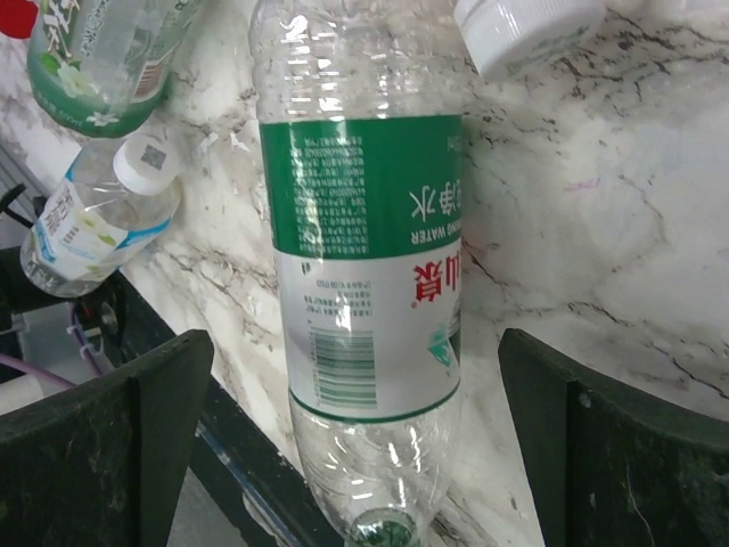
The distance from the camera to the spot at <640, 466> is 7.2cm.
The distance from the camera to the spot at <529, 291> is 16.7cm.
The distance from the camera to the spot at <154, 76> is 26.0cm.
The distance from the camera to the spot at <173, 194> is 30.5cm.
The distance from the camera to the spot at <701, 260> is 13.0cm.
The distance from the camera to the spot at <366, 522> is 17.7cm.
